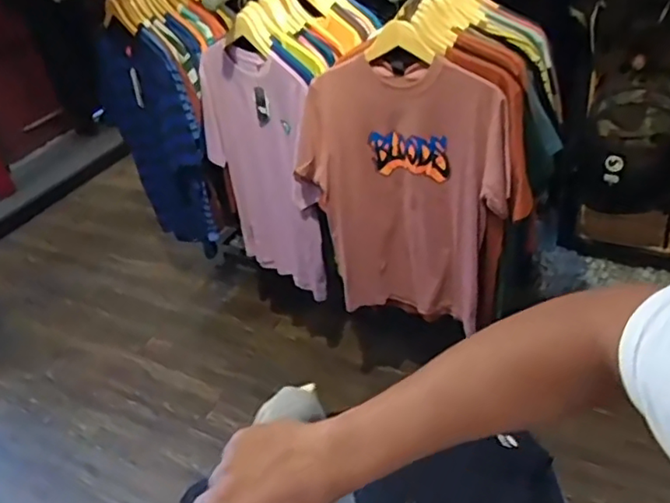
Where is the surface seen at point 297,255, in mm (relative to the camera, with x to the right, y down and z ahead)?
(-112, 13, 1772)

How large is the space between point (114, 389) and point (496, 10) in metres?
1.72

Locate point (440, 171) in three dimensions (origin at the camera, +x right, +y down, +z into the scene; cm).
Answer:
(24.1, -18.2, 134.6)

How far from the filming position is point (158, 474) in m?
1.82

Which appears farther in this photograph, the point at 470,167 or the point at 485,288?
the point at 485,288

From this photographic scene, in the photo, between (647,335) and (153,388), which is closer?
(647,335)

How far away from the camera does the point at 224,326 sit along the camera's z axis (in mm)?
2273

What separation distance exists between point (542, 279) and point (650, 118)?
2.064ft

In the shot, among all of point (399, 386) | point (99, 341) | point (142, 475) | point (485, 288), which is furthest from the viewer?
point (99, 341)

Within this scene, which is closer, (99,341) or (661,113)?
(661,113)

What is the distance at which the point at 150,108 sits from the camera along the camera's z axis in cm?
183.6

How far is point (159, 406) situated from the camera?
201.6 cm

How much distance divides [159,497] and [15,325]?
1.14m

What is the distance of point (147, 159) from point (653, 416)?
1850mm

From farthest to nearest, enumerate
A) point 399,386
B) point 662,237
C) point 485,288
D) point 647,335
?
point 662,237 > point 485,288 > point 399,386 > point 647,335

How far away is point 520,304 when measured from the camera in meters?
2.00

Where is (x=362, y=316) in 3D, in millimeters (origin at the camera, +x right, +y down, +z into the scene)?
(89, 213, 1934)

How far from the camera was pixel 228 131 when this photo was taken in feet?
5.85

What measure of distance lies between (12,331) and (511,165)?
2.15 metres

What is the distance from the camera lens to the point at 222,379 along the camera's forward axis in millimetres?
2067

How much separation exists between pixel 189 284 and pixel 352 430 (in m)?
2.12

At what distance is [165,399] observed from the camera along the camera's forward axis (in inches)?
80.07

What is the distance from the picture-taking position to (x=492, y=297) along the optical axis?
1587 millimetres
